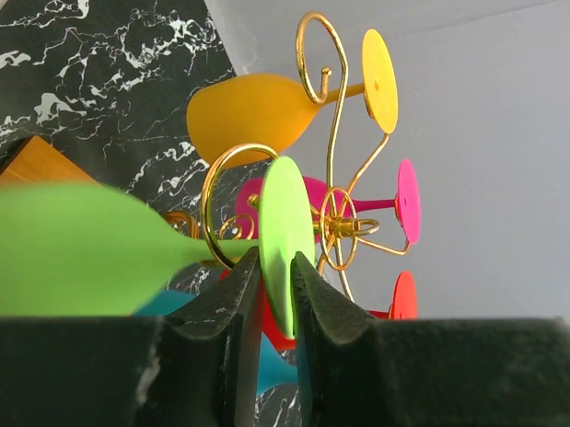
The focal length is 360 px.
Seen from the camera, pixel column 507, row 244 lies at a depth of 71.4 centimeters.
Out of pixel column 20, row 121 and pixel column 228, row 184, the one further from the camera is pixel column 228, row 184.
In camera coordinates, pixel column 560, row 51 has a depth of 50.1 centimeters.
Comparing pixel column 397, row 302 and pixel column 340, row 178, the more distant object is pixel column 340, row 178.
